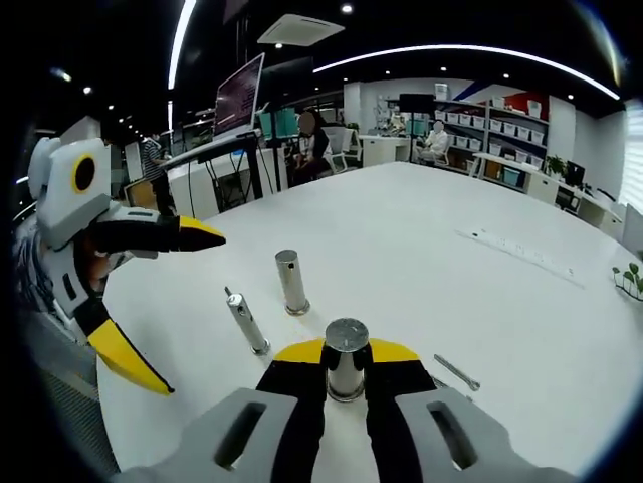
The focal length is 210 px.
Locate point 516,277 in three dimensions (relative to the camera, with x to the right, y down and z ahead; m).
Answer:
(0.259, 0.044, 0.218)

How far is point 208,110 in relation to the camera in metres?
3.992

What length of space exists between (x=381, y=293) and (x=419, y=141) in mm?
4269

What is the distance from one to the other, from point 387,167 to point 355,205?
476 millimetres

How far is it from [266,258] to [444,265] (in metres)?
0.245

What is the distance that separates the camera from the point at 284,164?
6.543ft

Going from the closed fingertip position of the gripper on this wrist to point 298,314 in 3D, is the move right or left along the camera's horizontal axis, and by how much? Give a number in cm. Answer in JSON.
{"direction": "left", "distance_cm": 3.9}

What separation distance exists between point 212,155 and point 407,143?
146.51 inches

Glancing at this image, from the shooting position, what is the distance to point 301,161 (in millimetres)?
2175

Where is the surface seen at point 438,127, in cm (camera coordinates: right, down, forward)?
(207.6, -237.3, 341.1)

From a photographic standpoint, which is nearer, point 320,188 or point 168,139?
point 320,188

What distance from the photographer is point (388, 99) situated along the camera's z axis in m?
4.682

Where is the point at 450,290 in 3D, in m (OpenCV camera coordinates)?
(0.133, 0.051, 0.216)

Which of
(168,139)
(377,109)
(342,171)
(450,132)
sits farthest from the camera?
(377,109)

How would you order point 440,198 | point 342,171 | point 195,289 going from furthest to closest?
1. point 342,171
2. point 440,198
3. point 195,289

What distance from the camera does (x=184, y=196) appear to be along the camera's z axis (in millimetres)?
1435

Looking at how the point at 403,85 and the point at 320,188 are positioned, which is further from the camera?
the point at 403,85

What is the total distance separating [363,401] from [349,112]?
659.2 cm

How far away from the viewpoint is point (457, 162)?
4.203 m

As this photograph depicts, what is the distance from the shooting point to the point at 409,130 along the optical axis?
11.059ft

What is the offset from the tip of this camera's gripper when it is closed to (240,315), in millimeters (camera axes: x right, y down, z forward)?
(-71, -13, 10)

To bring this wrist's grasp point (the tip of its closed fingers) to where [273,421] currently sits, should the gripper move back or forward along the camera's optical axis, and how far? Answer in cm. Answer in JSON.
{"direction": "back", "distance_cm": 8.2}

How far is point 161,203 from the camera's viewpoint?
7.883ft

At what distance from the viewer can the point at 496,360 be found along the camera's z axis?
0.129 meters

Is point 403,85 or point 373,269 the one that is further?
point 403,85

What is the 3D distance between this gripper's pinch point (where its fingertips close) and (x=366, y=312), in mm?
80

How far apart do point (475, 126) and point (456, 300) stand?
16.993ft
